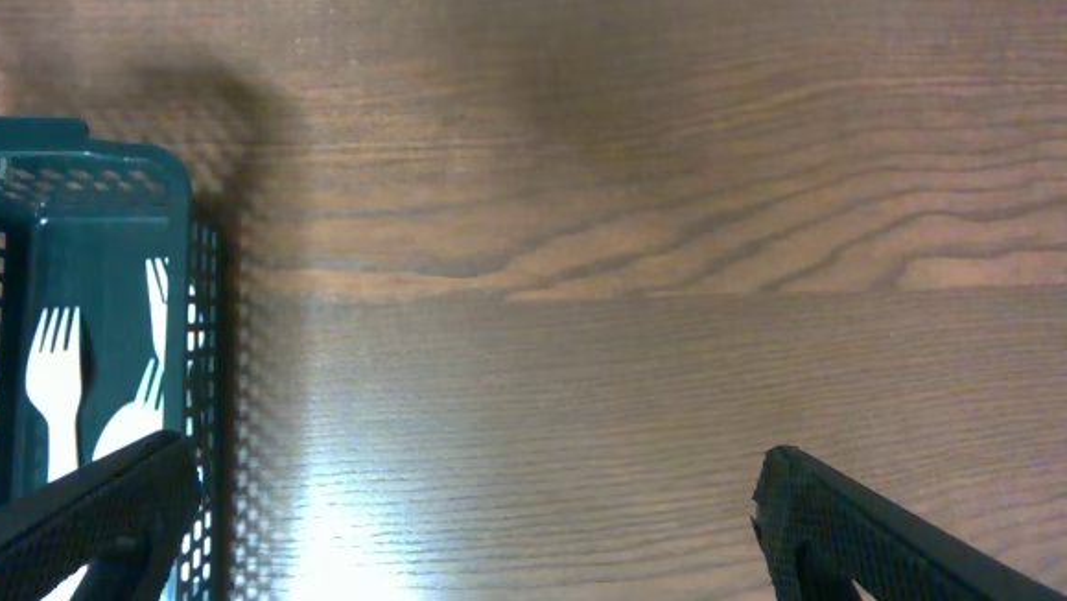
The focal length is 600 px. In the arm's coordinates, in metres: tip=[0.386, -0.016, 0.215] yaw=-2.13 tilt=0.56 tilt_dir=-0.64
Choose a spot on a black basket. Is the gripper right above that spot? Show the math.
Black basket: at (37, 211)
Going straight down, the gripper lands at: (451, 387)
Gap right in the image: about -0.211 m
Gap up in the image: about 0.088 m
Image right, in the arm's axes = (cos(yaw), sin(yaw)) = (cos(-2.13), sin(-2.13)) = (-0.531, -0.848)
Image up, in the arm's axes = (-sin(yaw), cos(yaw)) = (0.848, -0.531)
Move = gap right * image right + gap up * image up = -0.211 * (-0.531, -0.848) + 0.088 * (0.848, -0.531) = (0.187, 0.132) m
Goal = tip + move = (0.386, -0.016) + (0.187, 0.132) = (0.573, 0.116) m
Length of the move = sqrt(0.187^2 + 0.132^2) = 0.229 m
Lined up (within 0.02 m)? 0.229 >= 0.02, so no
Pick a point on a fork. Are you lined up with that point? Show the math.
Fork: at (54, 360)
Going straight down, the gripper lands at: (451, 387)
Gap right in the image: about -0.200 m
Gap up in the image: about 0.013 m
Image right, in the arm's axes = (cos(yaw), sin(yaw)) = (cos(-2.13), sin(-2.13)) = (-0.531, -0.848)
Image up, in the arm's axes = (-sin(yaw), cos(yaw)) = (0.848, -0.531)
Move = gap right * image right + gap up * image up = -0.200 * (-0.531, -0.848) + 0.013 * (0.848, -0.531) = (0.117, 0.163) m
Goal = tip + move = (0.386, -0.016) + (0.117, 0.163) = (0.503, 0.147) m
Length of the move = sqrt(0.117^2 + 0.163^2) = 0.201 m
Lined up (within 0.02 m)? 0.201 >= 0.02, so no
